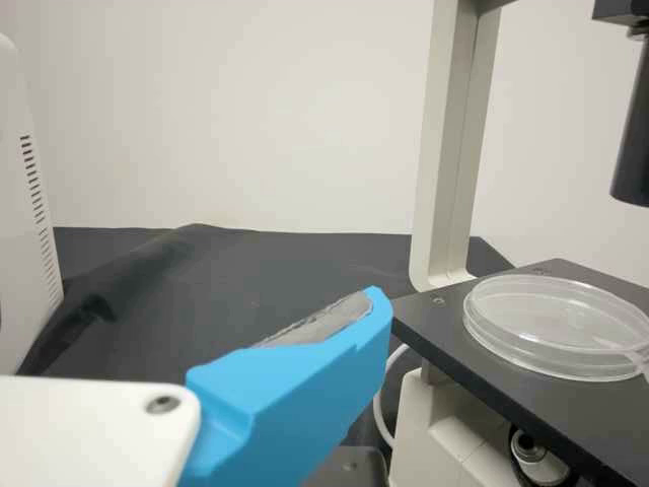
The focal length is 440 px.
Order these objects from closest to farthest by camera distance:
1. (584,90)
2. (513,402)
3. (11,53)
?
(513,402)
(11,53)
(584,90)

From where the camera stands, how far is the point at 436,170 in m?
0.309

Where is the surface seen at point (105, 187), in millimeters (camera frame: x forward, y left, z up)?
(1055, 519, 131)

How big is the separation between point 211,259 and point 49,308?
1.052ft

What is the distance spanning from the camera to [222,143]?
39.60 inches

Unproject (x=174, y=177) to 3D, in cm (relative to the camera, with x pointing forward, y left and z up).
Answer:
(103.9, 35.2, 15.3)

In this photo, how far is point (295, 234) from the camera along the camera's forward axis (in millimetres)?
1014

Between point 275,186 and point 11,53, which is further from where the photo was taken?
point 275,186

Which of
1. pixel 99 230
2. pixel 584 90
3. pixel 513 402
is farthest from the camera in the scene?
pixel 99 230

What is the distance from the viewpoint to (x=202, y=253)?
0.885 m

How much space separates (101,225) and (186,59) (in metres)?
0.451

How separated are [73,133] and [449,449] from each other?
105.1 centimetres

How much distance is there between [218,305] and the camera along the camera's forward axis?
2.188ft

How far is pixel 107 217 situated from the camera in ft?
3.546

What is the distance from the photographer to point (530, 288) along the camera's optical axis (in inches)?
11.68

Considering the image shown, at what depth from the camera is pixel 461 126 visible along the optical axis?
307 millimetres

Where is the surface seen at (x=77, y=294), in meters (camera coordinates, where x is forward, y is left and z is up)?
(0.607, 0.337, -0.071)

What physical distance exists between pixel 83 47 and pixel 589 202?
113.3 centimetres

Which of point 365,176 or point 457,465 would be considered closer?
point 457,465

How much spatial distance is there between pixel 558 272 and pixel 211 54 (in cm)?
85.5

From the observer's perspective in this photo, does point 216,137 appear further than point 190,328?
Yes

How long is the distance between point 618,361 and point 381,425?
0.212 meters

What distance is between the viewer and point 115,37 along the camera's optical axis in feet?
3.102
